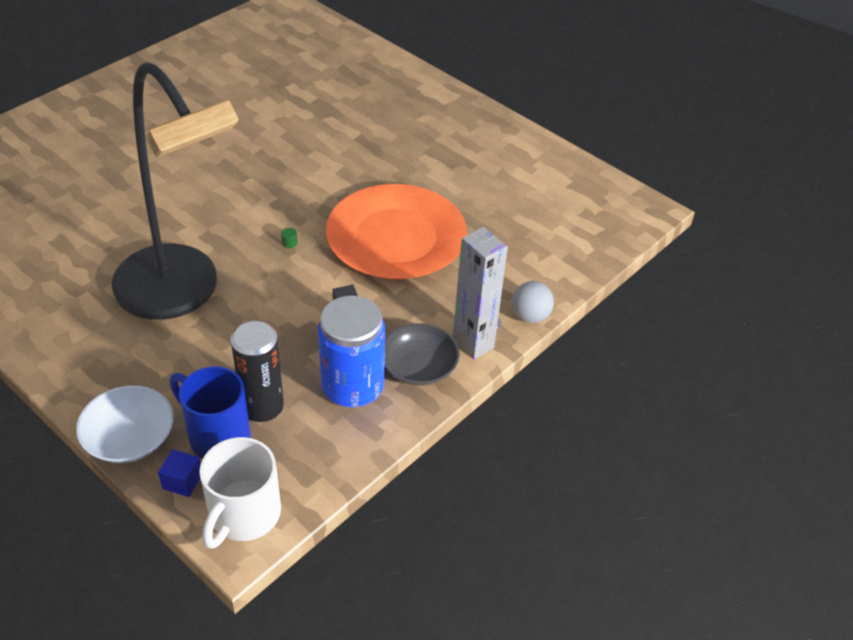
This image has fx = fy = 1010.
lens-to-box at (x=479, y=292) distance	1.24 m.
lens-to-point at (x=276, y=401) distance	1.23 m.
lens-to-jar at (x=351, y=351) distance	1.19 m.
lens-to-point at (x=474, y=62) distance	3.09 m.
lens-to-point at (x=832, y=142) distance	2.89 m.
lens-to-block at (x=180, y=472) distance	1.15 m.
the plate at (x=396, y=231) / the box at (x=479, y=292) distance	0.29 m.
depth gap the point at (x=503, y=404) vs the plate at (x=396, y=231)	0.70 m.
